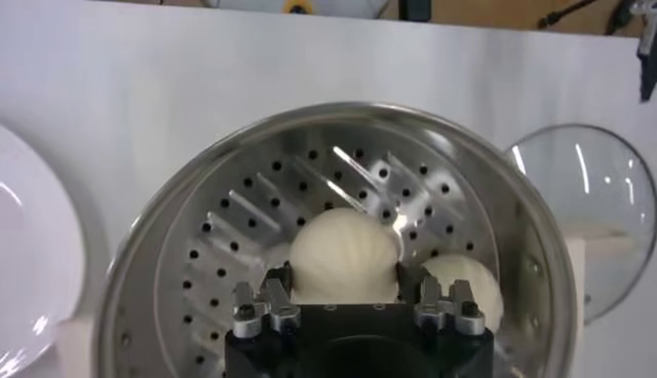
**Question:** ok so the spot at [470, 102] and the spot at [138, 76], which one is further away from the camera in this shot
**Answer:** The spot at [470, 102]

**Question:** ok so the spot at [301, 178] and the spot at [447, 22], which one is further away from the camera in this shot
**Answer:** The spot at [447, 22]

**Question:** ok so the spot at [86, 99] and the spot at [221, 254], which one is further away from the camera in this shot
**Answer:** The spot at [86, 99]

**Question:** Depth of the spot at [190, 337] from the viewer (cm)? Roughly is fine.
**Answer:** About 26 cm

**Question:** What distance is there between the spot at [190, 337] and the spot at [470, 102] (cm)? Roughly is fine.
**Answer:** About 40 cm

